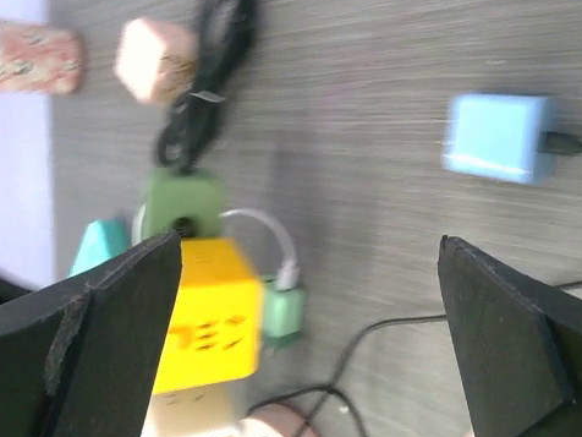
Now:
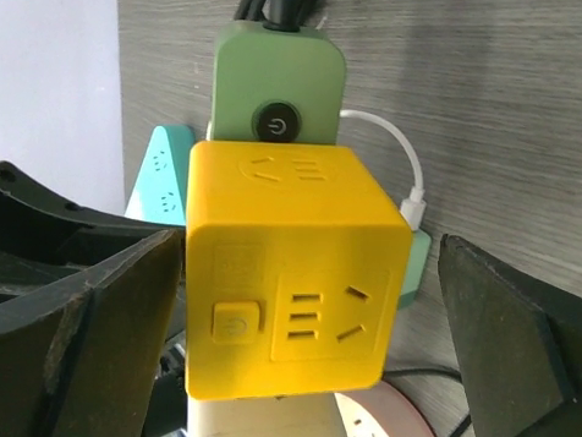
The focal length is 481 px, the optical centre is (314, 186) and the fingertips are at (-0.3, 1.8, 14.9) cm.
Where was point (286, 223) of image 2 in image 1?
[191, 287]
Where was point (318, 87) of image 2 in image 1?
[208, 206]
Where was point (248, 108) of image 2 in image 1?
[166, 222]
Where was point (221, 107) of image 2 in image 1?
[150, 222]
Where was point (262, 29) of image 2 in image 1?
[174, 177]
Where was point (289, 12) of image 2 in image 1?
[191, 158]
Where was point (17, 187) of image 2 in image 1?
out of view
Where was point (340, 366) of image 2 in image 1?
[227, 365]
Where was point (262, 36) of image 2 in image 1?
[173, 178]
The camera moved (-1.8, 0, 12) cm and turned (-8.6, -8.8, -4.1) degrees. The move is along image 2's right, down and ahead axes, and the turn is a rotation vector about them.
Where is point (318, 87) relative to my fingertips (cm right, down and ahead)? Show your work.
In image 1: (208, 206)
Lens distortion: small
Corrected for the turn = (208, 206) rotated by (8.6, 8.8, 4.1) degrees = (285, 129)
Disparity in y = 129 − 87 = 42 px
Pixels from centre = 129 − 186 = -57 px
Depth = (focal length × move down − pixels from centre × move ahead) ÷ disparity = (481 × 0 − (-57) × 12) ÷ 42 = (0 − (-684)) ÷ 42 = 684 ÷ 42 = 16.3 cm
Right of the camera = (x − centre x) × depth ÷ focal length = (318 − 314) × 16.3 ÷ 481 = 0.1 cm
Down from the camera = (y − centre y) × depth ÷ focal length = (87 − 186) × 16.3 ÷ 481 = -3.4 cm
From the fingertips = (right, down, depth) − fingertips = (0.1, -3.4, 16.3) − (-0.3, 1.8, 14.9) = (0.4, -5.2, 1.4) cm
Between the fingers? no
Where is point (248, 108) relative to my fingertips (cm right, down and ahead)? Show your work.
In image 1: (166, 222)
Lens distortion: small
Corrected for the turn = (166, 222) rotated by (8.6, 8.8, 4.1) degrees = (244, 142)
Disparity in y = 142 − 108 = 34 px
Pixels from centre = 142 − 186 = -44 px
Depth = (focal length × move down − pixels from centre × move ahead) ÷ disparity = (481 × 0 − (-44) × 12) ÷ 34 = (0 − (-528)) ÷ 34 = 528 ÷ 34 = 15.5 cm
Right of the camera = (x − centre x) × depth ÷ focal length = (248 − 314) × 15.5 ÷ 481 = -2.1 cm
Down from the camera = (y − centre y) × depth ÷ focal length = (108 − 186) × 15.5 ÷ 481 = -2.5 cm
From the fingertips = (right, down, depth) − fingertips = (-2.1, -2.5, 15.5) − (-0.3, 1.8, 14.9) = (-1.8, -4.3, 0.6) cm
Between the fingers? no
